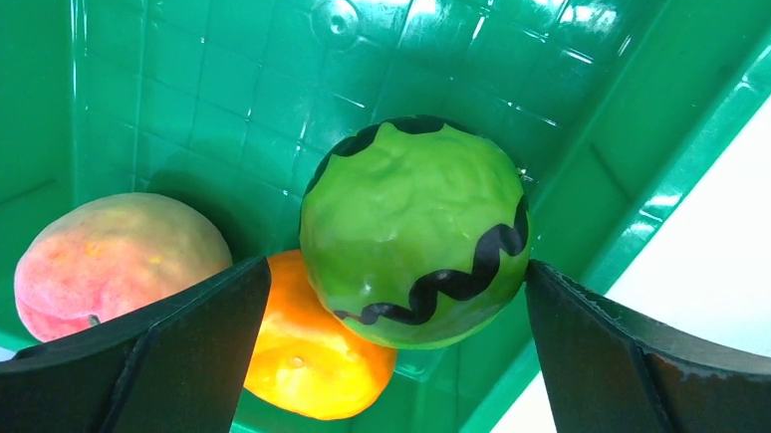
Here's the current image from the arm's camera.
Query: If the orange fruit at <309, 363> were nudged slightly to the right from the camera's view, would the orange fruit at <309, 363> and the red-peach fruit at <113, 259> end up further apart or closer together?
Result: further apart
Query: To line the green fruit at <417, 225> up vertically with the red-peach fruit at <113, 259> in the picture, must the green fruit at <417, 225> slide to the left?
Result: yes
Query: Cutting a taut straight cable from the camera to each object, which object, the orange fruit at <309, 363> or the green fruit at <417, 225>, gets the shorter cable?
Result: the green fruit
